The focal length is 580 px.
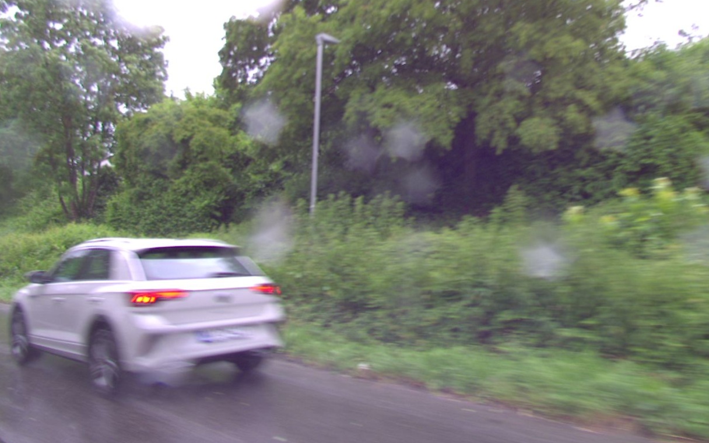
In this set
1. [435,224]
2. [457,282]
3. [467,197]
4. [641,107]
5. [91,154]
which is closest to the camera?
[457,282]

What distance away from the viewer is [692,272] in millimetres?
5630

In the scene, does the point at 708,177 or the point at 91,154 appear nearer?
the point at 708,177

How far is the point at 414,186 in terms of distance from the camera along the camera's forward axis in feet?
59.1

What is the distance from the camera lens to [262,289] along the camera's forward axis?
4.89 m

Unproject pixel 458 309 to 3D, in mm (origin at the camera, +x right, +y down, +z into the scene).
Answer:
(1284, 1042, 6999)

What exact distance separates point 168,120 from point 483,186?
575 inches

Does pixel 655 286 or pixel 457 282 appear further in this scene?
pixel 457 282

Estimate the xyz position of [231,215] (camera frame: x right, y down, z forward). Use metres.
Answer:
(-5.44, -0.27, 26.92)

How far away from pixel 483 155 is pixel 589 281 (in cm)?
1557

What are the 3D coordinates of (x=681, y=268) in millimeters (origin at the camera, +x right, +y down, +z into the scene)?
(3179, 443, 5371)

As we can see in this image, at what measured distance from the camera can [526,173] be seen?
15.3 meters

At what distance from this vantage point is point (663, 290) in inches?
211

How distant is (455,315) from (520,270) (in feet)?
3.28

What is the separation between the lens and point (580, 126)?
13.3 m

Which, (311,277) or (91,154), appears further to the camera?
(91,154)

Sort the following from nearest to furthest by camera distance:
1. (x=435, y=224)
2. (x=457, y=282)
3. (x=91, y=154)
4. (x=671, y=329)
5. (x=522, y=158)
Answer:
(x=671, y=329) < (x=457, y=282) < (x=522, y=158) < (x=435, y=224) < (x=91, y=154)

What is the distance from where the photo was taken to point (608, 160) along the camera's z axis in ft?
45.3

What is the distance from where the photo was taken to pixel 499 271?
270 inches

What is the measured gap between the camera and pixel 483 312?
21.5 ft

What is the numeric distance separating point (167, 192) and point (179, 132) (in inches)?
123

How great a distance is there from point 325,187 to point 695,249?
14550mm

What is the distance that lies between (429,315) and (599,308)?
2192mm
